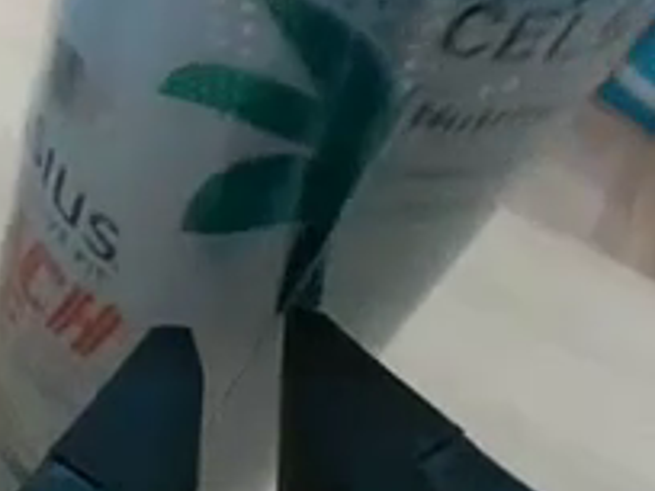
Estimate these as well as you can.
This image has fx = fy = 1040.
Q1. what is distance of the spot at x=361, y=325 to the camera
A1. 11.9 centimetres

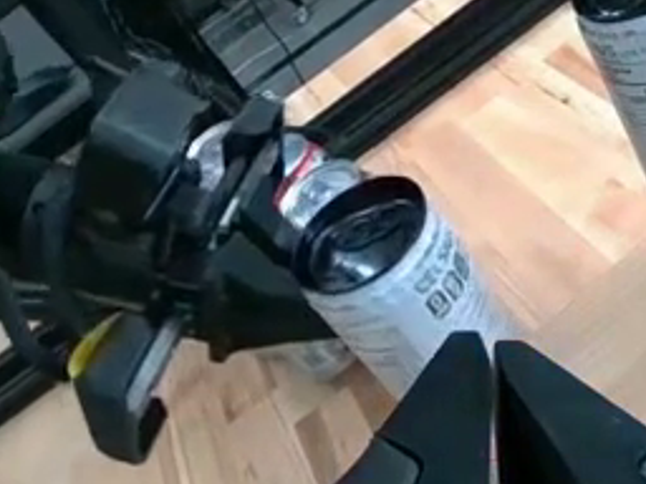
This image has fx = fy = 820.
Q2. what is distance of the spot at x=586, y=429 to the camera
A2. 7.4 centimetres

